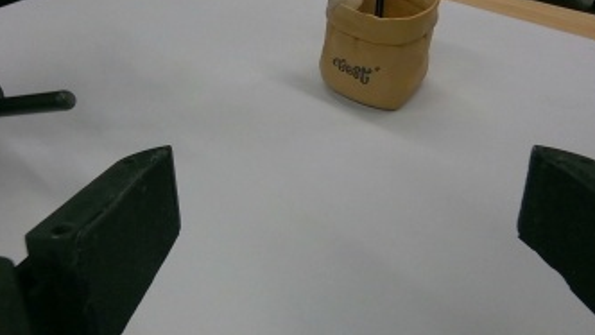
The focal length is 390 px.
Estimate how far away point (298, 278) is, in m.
0.21
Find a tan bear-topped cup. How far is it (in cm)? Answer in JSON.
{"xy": [375, 51], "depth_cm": 26.3}
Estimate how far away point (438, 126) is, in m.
0.28
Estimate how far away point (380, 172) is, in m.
0.26
